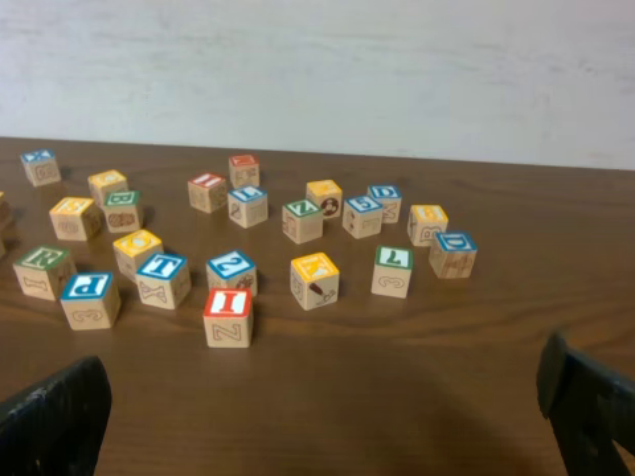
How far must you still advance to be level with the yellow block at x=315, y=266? 8.9in
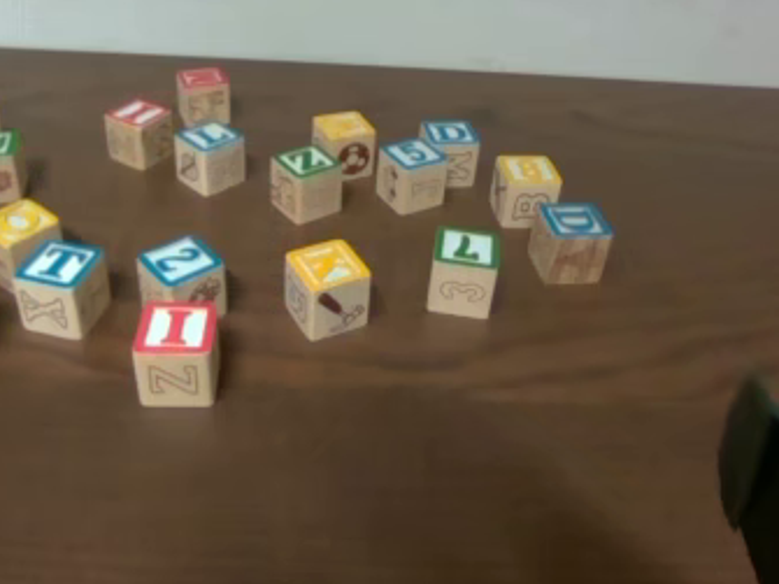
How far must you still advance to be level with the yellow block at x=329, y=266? 8.8in
